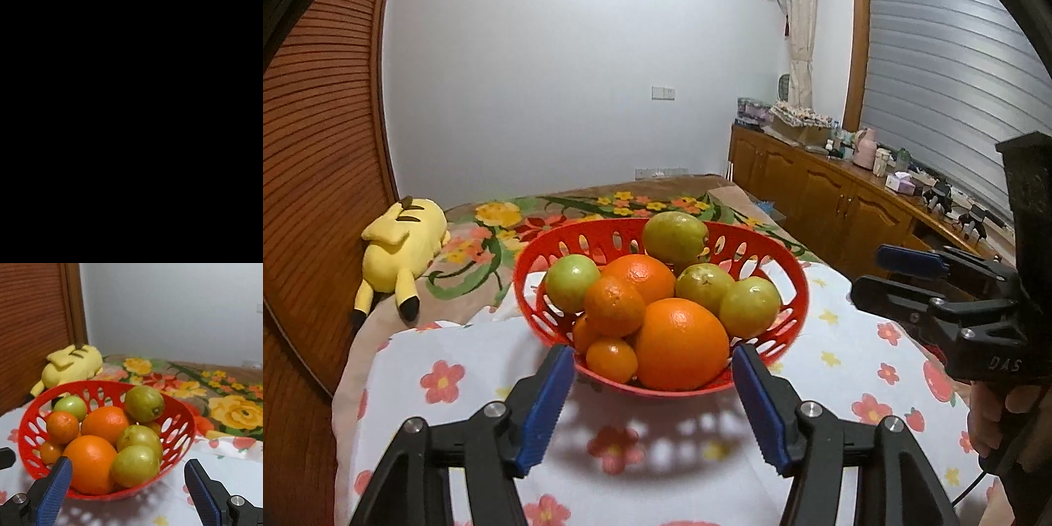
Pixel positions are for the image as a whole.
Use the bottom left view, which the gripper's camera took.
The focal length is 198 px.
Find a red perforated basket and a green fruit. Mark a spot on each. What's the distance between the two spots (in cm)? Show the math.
Red perforated basket: pixel (28, 433), depth ≈ 25.7 cm
Green fruit: pixel (144, 403), depth ≈ 27.8 cm
Difference across the image ≈ 17.2 cm
Depth difference = 27.8 - 25.7 = 2.1 cm
Distance = sqrt(difference across the image^2 + depth difference^2) = sqrt(17.2^2 + 2.1^2) = 17.3 cm
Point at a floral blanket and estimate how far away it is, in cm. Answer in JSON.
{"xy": [239, 400], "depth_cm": 91.2}
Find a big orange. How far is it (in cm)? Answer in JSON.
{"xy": [90, 463], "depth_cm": 22.2}
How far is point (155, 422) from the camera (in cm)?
29.9
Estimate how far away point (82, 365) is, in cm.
104.9
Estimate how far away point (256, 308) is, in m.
1.400
